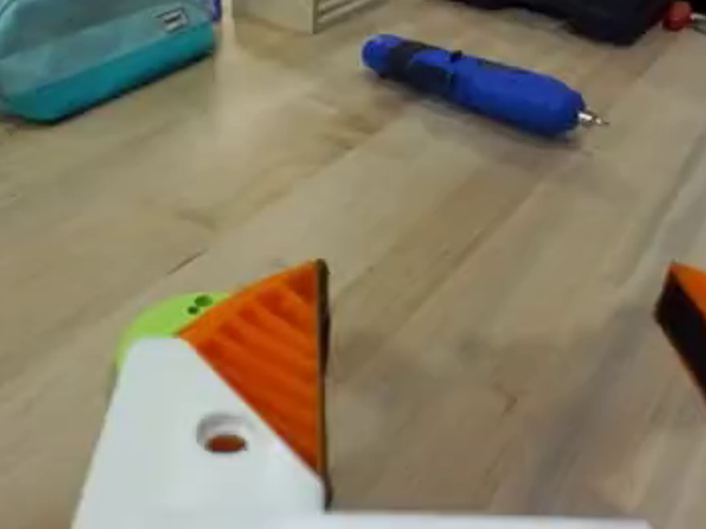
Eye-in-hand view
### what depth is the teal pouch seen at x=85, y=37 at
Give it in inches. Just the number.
23.5

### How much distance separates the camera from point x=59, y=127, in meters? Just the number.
0.583

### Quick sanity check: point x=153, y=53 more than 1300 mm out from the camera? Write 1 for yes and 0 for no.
0

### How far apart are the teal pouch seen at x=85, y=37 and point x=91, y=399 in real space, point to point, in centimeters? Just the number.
35.8

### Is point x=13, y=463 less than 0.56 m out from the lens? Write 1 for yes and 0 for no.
1

